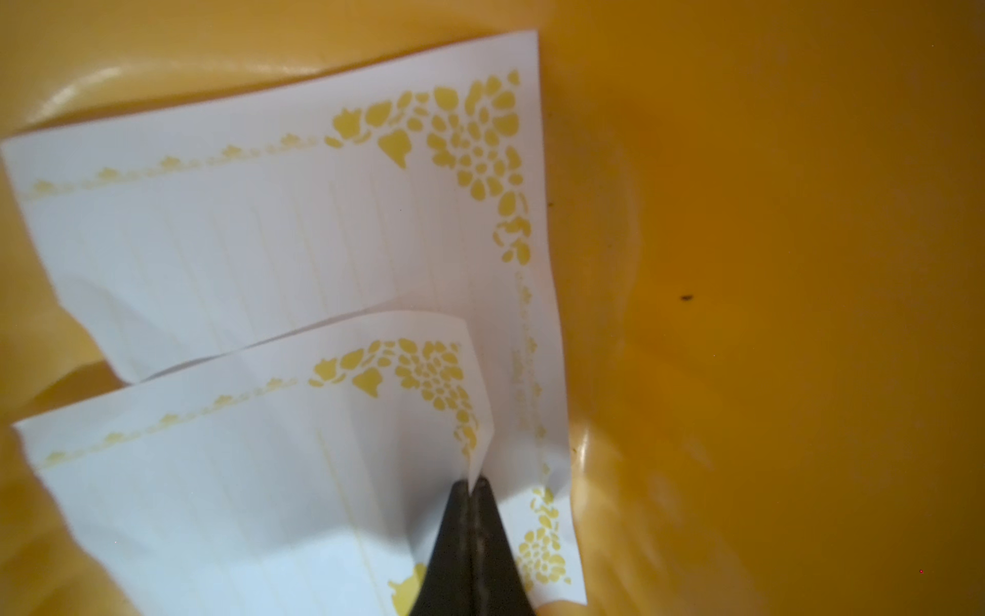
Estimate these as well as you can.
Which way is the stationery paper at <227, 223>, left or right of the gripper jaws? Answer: Left, no doubt.
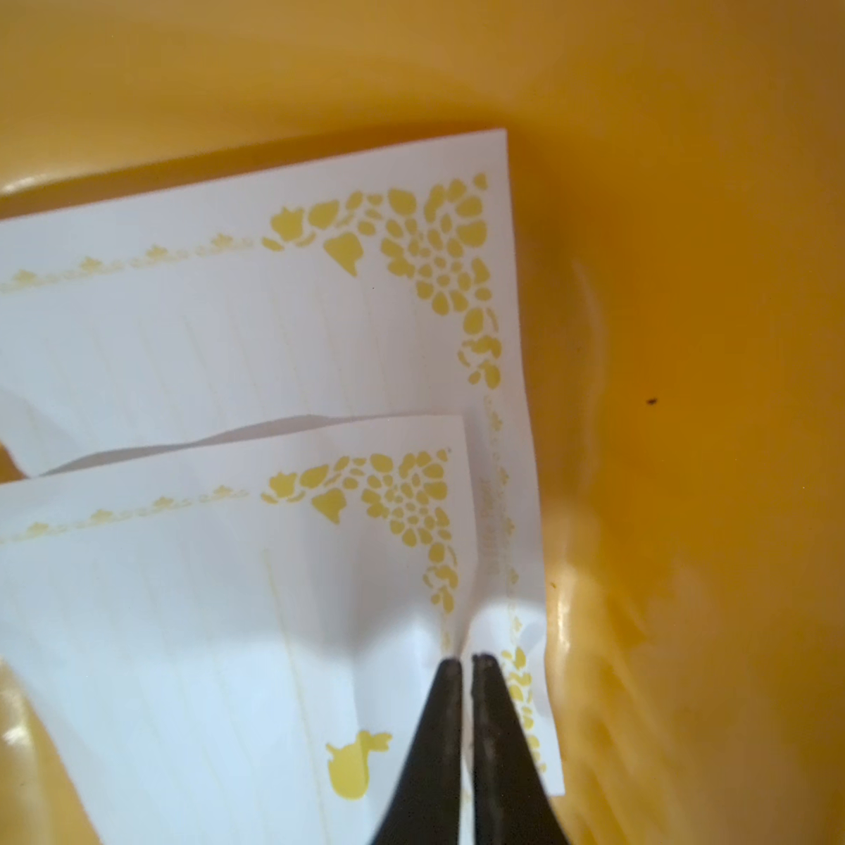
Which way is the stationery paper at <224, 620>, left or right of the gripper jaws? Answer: Left, no doubt.
